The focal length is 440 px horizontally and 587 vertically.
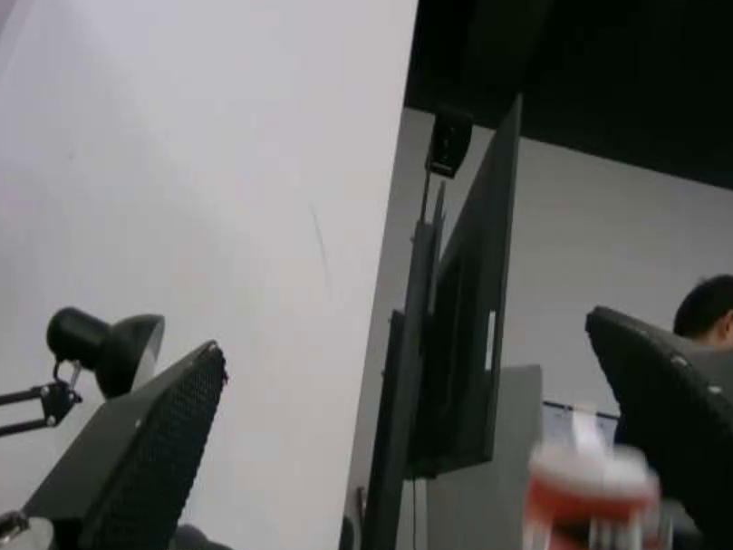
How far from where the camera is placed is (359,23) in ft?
2.747

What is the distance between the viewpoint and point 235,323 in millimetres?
736

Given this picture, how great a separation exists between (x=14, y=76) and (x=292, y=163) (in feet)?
1.641

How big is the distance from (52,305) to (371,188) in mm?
553

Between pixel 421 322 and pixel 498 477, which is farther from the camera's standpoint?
pixel 498 477

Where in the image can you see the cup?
(588, 529)

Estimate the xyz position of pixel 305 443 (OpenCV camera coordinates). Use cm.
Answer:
(-10.0, 20.9, 71.8)

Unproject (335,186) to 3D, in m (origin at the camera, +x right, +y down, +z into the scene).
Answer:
(-0.053, -0.115, 0.774)

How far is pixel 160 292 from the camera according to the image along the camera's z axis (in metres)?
0.733

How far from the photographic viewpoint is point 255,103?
79.2 cm

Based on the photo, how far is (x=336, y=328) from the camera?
0.730 metres

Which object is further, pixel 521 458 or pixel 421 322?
pixel 521 458

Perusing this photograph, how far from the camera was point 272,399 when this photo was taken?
72.3 centimetres

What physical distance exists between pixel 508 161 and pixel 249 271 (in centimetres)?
45.6

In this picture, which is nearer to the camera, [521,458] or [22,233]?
[22,233]

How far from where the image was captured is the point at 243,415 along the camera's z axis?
2.363ft

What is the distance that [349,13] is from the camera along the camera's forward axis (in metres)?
0.840

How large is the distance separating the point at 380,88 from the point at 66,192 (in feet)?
1.838
